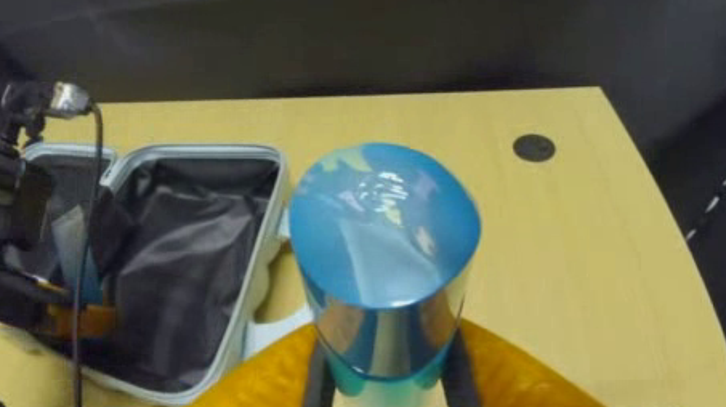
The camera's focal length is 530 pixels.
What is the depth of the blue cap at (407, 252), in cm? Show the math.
Actual size ≈ 3.1 cm
Endpoints: (303, 283), (480, 232)
Apparent size = √((480 − 303)² + (283 − 232)²) = 184 px
Distance = focal length × actual size / apparent size = 530 × 3.1 / 184 = 8.9 cm
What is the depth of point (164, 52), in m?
0.809
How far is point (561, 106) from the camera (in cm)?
74.0
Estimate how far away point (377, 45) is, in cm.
76.9
